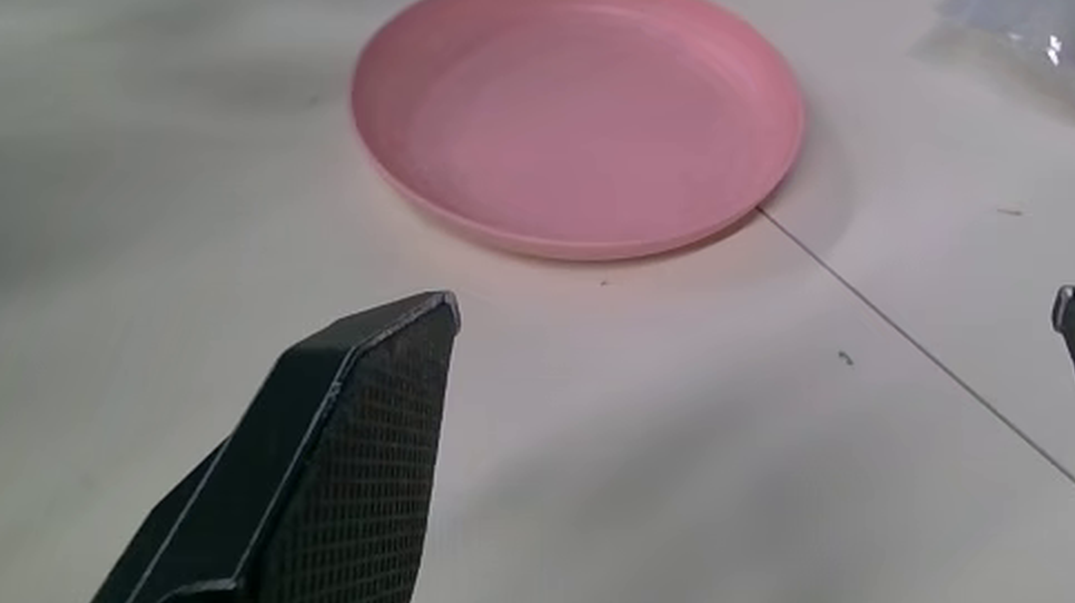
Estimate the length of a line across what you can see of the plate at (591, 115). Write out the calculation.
Actual size ≈ 19.7 cm
Edge pixels: (354, 115), (802, 115)
Size in pixels = 802 - 354 = 448 px
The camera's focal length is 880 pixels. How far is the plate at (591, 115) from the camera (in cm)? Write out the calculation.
Distance = focal length * actual size / size in pixels = 880 * 19.7 / 448 = 38.7 cm
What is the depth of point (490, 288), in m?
0.331
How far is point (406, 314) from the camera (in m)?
0.088
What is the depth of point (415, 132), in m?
0.386
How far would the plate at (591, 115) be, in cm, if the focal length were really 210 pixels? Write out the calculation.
Distance = focal length * actual size / size in pixels = 210 * 19.7 / 448 = 9.2 cm
